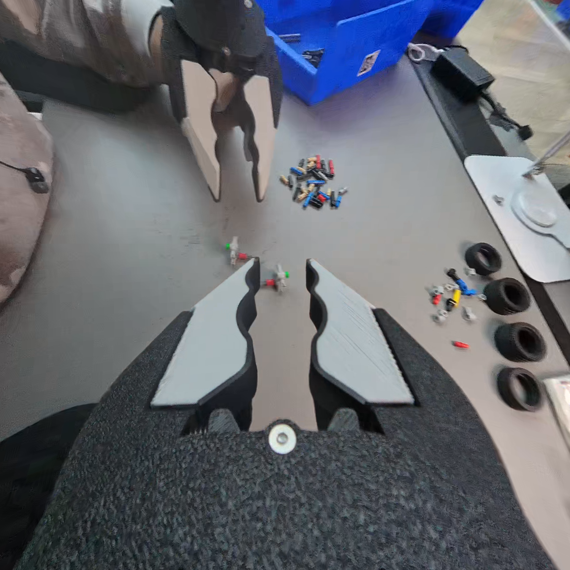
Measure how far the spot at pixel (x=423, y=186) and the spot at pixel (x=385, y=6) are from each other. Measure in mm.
About 359 mm
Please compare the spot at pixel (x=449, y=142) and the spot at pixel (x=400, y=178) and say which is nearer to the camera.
The spot at pixel (x=400, y=178)
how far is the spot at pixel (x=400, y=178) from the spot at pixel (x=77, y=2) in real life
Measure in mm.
About 408 mm
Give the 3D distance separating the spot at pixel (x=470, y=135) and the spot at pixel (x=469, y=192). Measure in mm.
About 143 mm
